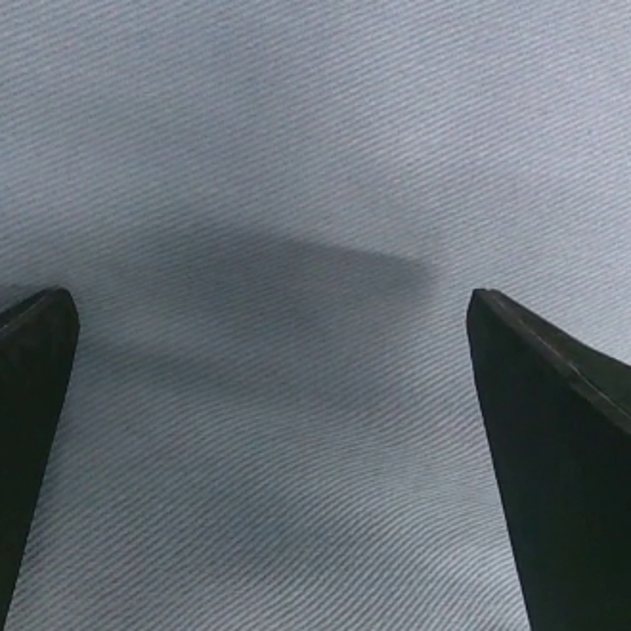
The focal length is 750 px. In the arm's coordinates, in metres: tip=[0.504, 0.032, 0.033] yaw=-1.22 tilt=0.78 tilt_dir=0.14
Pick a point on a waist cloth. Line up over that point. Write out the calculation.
Waist cloth: pixel (295, 33)
Spot straight below the gripper: (259, 295)
Gap right in the picture ~ 0.008 m
Gap up in the picture ~ 0.054 m
Picture right, in the arm's axes = (cos(yaw), sin(yaw)) = (cos(-1.22), sin(-1.22)) = (0.344, -0.939)
Picture up, in the arm's axes = (-sin(yaw), cos(yaw)) = (0.939, 0.344)
Move = gap right * picture right + gap up * picture up = 0.008 * (0.344, -0.939) + 0.054 * (0.939, 0.344) = (0.053, 0.011) m
New position = tip + move = (0.504, 0.032) + (0.053, 0.011) = (0.557, 0.043) m
Distance to move = sqrt(0.053**2 + 0.011**2) = 0.054 m
Lined up already (within 0.02 m)? 0.054 >= 0.02, so no
